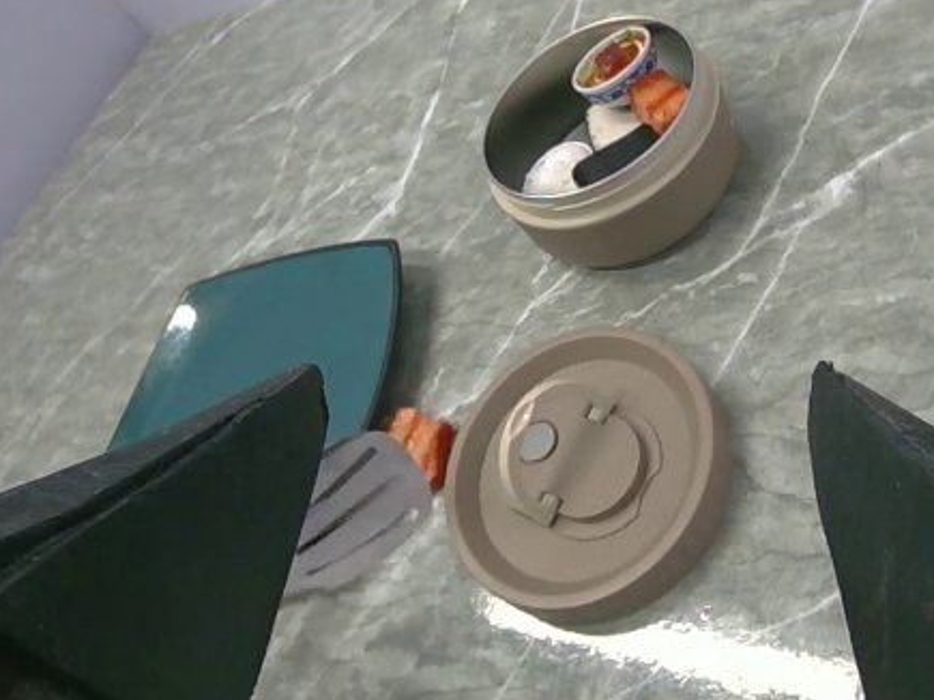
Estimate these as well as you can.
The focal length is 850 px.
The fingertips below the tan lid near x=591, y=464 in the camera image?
no
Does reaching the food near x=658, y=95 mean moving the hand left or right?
right
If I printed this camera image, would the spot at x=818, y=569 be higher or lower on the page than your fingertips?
lower
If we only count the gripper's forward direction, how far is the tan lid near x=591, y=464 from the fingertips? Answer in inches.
2.8 inches
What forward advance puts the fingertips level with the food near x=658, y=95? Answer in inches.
8.6 inches
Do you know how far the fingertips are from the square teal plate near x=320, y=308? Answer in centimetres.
33.1 centimetres
